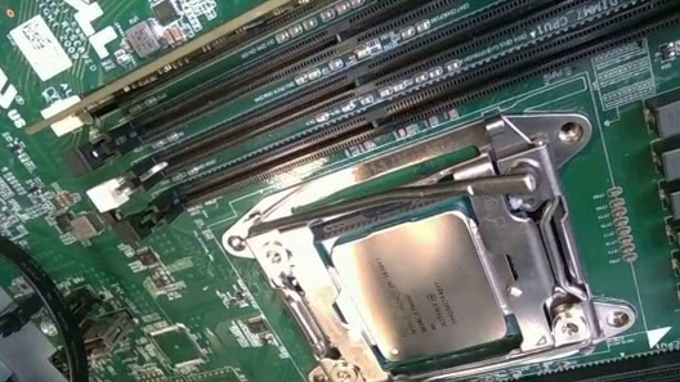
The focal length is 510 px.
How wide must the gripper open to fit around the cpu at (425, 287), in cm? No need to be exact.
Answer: ~4 cm
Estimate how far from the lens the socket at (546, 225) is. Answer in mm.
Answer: ~126 mm
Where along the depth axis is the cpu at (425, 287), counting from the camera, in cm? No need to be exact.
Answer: ~14 cm
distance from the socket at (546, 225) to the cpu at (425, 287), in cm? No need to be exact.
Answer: ~4 cm
